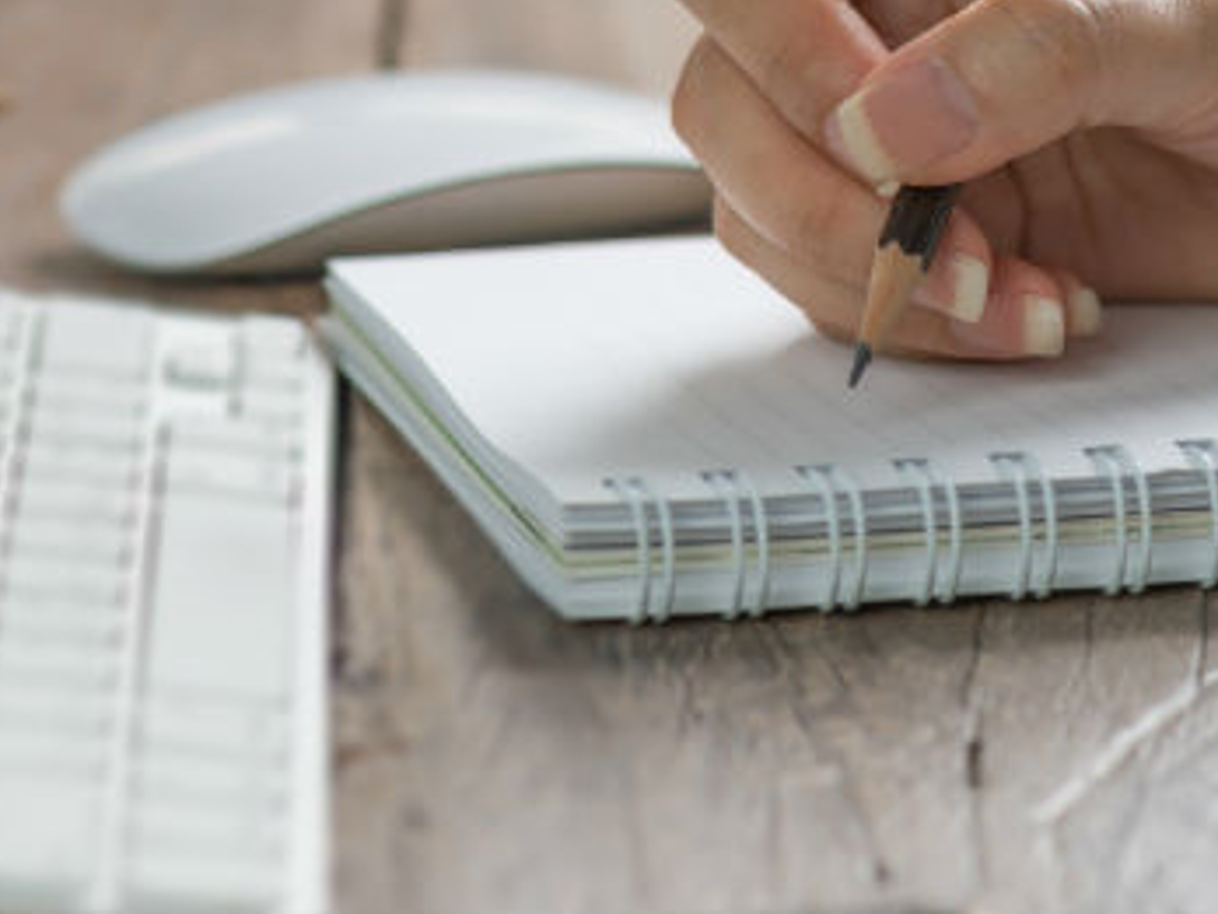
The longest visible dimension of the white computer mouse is 4.3 in.
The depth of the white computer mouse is 30.8 in.
